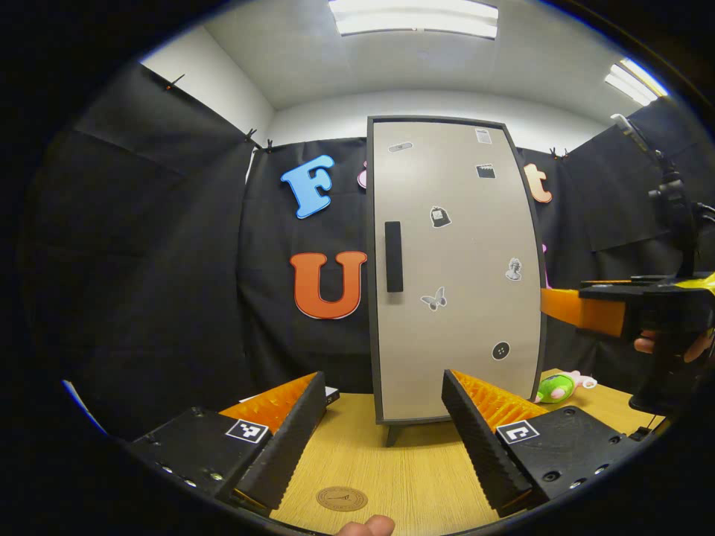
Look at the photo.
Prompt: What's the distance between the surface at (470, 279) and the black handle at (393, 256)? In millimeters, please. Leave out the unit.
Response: 161

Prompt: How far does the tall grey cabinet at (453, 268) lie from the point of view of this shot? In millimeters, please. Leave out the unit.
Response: 436

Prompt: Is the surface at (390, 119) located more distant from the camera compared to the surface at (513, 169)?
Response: yes

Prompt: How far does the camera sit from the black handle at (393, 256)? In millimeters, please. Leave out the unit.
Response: 444

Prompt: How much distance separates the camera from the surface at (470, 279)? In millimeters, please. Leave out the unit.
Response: 428

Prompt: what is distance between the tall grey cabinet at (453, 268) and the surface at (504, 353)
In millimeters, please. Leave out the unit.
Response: 235

